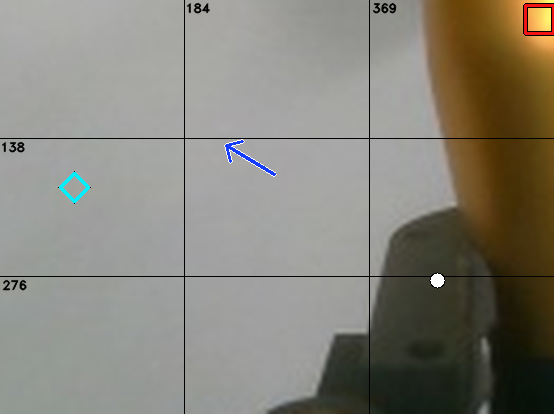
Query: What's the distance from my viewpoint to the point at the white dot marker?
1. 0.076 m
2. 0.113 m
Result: 1.
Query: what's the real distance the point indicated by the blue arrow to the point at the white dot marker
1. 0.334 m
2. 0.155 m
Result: 2.
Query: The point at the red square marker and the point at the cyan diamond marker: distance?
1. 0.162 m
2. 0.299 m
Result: 1.
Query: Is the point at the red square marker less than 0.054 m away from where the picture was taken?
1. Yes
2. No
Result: 2.
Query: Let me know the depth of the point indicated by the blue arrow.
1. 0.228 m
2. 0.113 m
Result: 1.
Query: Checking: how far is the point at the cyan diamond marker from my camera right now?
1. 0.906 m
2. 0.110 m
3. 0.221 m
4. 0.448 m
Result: 3.
